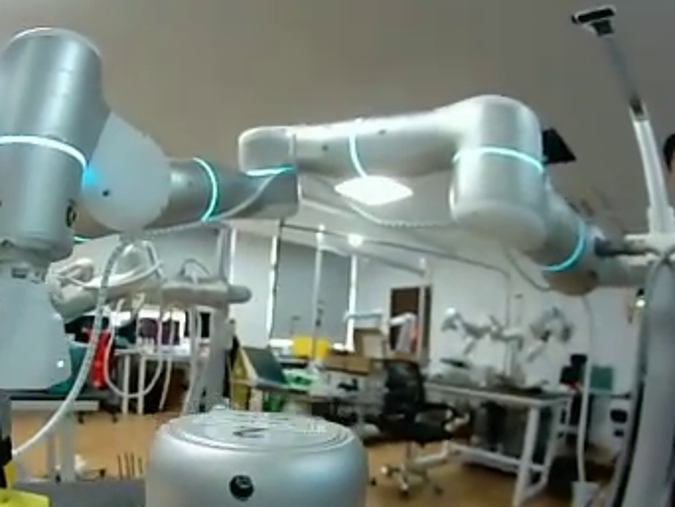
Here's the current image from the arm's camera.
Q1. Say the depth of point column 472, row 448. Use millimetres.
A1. 3226

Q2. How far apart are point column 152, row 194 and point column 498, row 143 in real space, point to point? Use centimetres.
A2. 40

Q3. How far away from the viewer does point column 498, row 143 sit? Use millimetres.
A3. 485

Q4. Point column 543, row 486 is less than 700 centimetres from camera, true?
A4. yes

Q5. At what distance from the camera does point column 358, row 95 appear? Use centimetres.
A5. 276

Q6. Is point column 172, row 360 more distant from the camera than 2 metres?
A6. yes

